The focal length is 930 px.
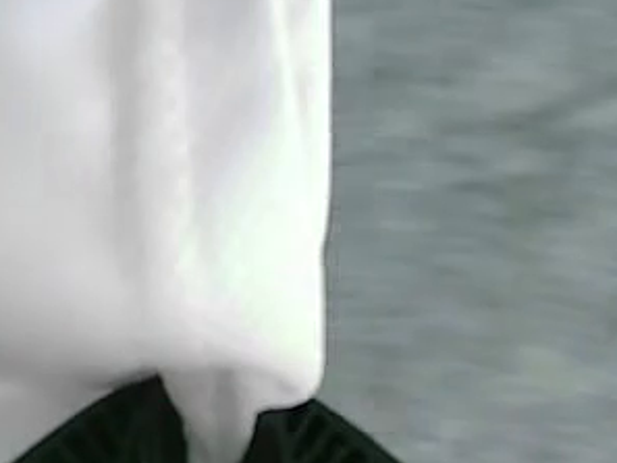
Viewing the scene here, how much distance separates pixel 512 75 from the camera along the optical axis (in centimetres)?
15.0

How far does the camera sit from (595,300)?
0.154 meters

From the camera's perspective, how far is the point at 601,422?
0.156 m

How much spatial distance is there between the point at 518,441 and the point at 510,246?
33 millimetres

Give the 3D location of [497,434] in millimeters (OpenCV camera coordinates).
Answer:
(32, 34, 157)

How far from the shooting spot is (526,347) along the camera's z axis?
6.11 inches

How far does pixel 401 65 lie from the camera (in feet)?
0.495

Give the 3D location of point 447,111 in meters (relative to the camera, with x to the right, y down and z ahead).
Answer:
(0.023, -0.020, 0.151)

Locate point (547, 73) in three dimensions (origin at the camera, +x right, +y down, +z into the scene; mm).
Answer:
(38, -25, 150)

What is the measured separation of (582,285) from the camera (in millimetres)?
154

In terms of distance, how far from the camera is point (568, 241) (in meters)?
0.153

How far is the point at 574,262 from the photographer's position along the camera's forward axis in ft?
0.503

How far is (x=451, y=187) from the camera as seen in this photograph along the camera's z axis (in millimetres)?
153

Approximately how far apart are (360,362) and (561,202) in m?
0.042
